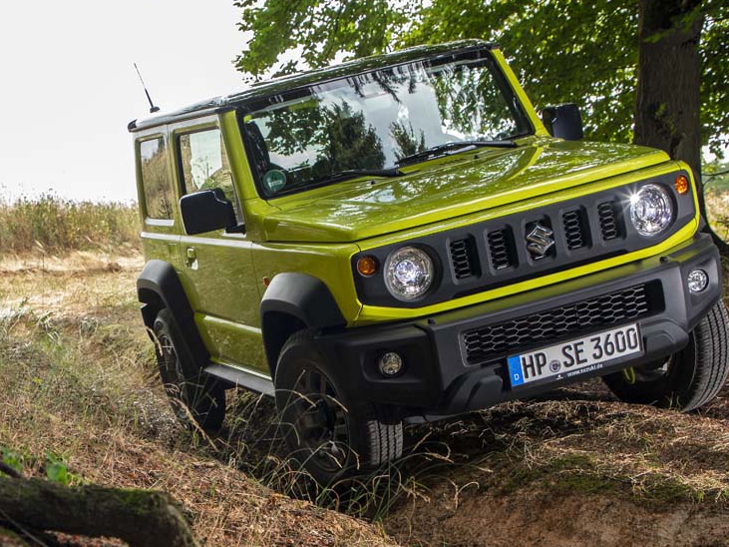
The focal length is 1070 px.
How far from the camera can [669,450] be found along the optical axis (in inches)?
207

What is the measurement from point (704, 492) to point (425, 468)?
1517 millimetres

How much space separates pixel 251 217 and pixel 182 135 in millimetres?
1240

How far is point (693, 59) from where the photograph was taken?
1065 cm

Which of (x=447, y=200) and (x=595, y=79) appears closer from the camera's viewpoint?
(x=447, y=200)

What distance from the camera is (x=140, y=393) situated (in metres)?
7.35

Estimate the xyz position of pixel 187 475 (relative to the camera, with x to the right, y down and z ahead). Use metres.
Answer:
(-0.82, 0.94, 4.98)

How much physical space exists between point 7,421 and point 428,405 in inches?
77.5

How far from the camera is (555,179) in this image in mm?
5093

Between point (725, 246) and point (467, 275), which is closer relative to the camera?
point (467, 275)

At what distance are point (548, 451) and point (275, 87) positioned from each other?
2518mm

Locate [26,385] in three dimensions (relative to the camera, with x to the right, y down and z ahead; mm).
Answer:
(-1875, 622, 5918)

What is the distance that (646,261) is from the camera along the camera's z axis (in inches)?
206

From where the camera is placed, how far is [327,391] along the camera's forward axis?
17.1ft

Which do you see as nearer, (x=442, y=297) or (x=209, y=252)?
(x=442, y=297)

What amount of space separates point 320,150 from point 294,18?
25.8ft

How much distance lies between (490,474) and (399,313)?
3.52 feet

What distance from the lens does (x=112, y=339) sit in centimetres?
1096

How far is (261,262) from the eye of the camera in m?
5.67

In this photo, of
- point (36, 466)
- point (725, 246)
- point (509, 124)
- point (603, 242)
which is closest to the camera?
point (36, 466)

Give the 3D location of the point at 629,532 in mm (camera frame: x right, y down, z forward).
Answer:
(1135, 1107, 4571)

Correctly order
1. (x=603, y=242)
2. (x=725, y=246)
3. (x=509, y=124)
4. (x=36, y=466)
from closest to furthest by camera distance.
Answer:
(x=36, y=466), (x=603, y=242), (x=509, y=124), (x=725, y=246)

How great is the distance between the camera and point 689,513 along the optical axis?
4560mm
